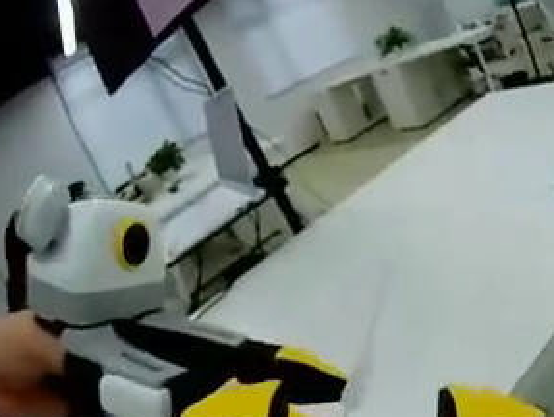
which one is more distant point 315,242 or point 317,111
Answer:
point 317,111
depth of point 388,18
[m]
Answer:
5.50
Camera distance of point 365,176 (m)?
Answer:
3.39
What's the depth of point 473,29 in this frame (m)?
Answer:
3.50
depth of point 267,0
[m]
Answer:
5.03
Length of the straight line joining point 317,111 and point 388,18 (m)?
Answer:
1.97
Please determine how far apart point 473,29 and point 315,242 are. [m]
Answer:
3.79
